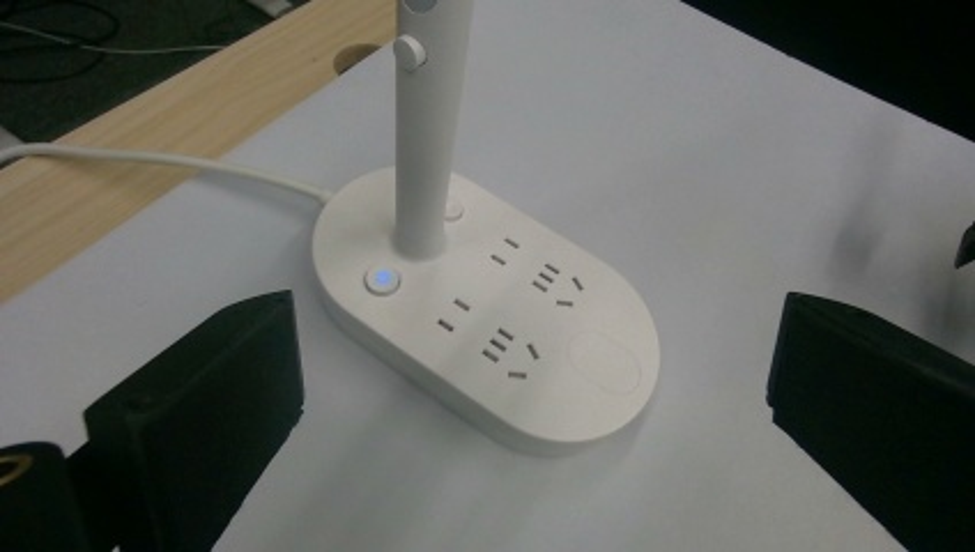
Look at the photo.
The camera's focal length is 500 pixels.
Q1. What's the grasp width for the power strip at (509, 323)? I need it in millimetres. Reply in plain English.
A1. 100 millimetres

Q2. what depth is the power strip at (509, 323) at
I need it in millimetres. Reply in plain English.
A2. About 229 millimetres from the camera.

Q3. Measure the power strip at (509, 323) for me, longest side. I need it in millimetres. Reply in plain English.
A3. I'd put the power strip at (509, 323) at 175 millimetres.

